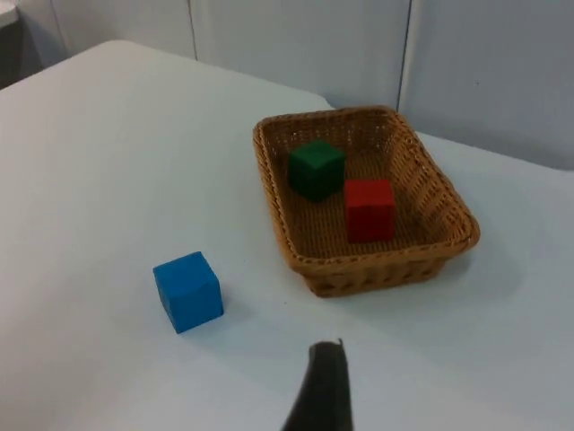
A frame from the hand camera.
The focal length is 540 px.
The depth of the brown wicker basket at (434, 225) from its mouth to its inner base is 58 mm.
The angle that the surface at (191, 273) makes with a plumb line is 90 deg.
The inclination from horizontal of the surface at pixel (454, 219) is 70 deg.
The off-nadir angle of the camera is 51 deg.
